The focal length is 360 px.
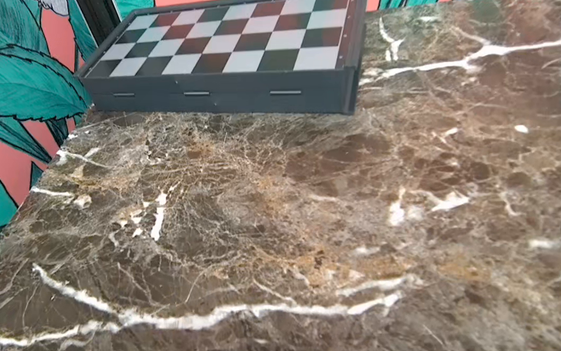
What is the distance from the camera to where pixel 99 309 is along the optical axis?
7.60 inches

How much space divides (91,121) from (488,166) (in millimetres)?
321

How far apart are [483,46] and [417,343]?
0.24 m

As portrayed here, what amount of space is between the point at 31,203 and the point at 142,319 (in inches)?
6.09

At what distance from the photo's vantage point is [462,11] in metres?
0.36

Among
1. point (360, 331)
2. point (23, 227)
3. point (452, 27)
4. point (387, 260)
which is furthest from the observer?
point (452, 27)

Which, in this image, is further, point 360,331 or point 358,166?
point 358,166

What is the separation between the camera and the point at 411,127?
10.42 inches

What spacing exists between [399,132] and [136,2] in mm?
363

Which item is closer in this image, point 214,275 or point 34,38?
point 214,275

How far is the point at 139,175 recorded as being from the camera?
0.27m

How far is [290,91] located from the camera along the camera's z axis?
278 mm

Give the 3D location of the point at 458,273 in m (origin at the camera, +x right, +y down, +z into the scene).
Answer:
(0.084, 0.045, 0.192)

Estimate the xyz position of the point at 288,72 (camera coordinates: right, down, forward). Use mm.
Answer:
(3, -69, 268)

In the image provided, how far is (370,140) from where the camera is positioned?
0.26m

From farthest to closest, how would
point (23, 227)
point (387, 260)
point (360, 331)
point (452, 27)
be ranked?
point (452, 27) > point (23, 227) > point (387, 260) > point (360, 331)

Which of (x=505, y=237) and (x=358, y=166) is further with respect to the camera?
(x=358, y=166)

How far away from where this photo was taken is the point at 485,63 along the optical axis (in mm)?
301

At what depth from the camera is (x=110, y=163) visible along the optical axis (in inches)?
11.14

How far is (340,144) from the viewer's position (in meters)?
0.26

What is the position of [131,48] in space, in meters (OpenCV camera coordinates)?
(-0.145, -0.115, 0.332)

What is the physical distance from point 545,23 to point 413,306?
257mm

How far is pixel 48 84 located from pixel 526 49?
1.446ft
